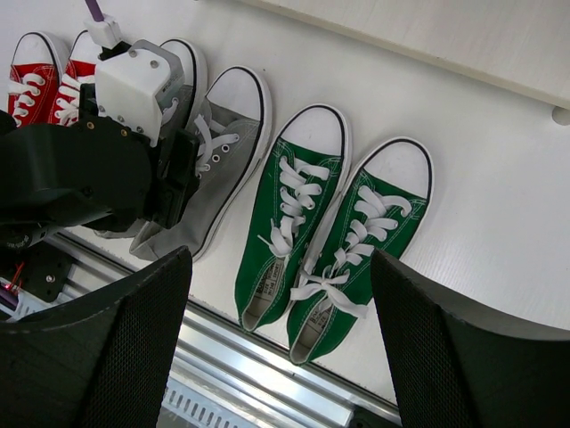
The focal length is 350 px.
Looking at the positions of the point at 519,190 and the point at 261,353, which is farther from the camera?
the point at 261,353

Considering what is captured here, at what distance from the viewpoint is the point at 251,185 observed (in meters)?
0.43

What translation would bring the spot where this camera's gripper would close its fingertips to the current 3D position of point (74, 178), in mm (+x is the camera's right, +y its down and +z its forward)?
(-117, -38, 46)

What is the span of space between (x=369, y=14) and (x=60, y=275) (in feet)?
1.62

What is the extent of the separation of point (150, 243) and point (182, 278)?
284 mm

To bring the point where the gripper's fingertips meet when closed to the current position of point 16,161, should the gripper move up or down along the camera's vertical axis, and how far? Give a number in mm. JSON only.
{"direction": "up", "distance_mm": 46}

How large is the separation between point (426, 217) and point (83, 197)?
1.090ft

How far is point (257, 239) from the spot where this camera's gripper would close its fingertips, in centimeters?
23.6

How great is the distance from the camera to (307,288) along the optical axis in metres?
0.33

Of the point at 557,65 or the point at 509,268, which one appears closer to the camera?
the point at 557,65

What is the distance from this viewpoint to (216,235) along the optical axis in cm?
43.5

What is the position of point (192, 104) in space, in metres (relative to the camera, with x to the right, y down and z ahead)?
(-0.112, -0.130, 0.417)

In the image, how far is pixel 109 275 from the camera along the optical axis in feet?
1.52

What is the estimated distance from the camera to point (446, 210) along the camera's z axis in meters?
0.38

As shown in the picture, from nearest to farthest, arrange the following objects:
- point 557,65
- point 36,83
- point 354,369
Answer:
point 557,65 < point 354,369 < point 36,83

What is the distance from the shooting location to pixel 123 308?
8.7 cm

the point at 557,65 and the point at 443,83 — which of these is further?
the point at 443,83

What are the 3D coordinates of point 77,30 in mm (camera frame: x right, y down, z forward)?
(-294, -257, 485)

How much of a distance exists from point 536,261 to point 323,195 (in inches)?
9.34

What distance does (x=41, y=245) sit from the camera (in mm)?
473

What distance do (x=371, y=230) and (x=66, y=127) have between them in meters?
0.26

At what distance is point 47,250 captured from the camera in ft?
1.55

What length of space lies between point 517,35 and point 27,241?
43.6cm

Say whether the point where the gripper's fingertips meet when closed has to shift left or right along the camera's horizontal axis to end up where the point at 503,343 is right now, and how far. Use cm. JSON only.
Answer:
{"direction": "right", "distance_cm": 3.9}

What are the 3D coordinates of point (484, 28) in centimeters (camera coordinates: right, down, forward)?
(18.6, -17.4, 32.3)

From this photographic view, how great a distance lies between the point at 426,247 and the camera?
1.269 feet

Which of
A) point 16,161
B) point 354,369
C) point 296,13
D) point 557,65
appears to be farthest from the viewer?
point 354,369
